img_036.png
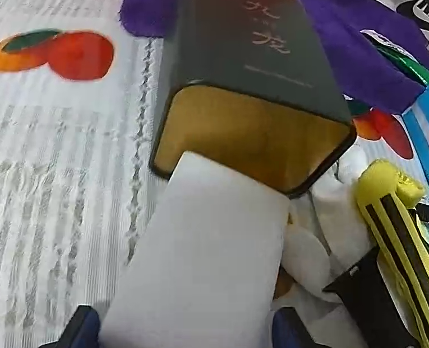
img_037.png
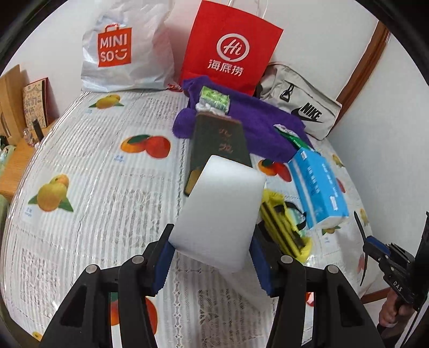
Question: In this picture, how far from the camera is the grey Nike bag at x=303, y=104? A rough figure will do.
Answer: 418mm

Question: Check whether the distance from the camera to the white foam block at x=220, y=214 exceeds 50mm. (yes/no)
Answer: yes

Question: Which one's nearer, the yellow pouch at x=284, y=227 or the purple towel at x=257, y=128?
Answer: the yellow pouch

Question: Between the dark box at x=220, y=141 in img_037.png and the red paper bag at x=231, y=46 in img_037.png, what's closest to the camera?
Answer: the dark box

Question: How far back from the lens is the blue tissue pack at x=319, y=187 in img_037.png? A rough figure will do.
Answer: 243mm

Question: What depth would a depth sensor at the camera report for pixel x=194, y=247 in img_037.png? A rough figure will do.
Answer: 96mm

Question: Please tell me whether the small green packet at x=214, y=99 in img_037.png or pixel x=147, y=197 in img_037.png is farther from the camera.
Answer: the small green packet at x=214, y=99 in img_037.png

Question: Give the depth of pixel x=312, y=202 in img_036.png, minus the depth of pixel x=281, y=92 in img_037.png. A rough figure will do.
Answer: -236mm

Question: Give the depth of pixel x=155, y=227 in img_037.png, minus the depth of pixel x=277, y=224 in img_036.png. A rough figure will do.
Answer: 56mm

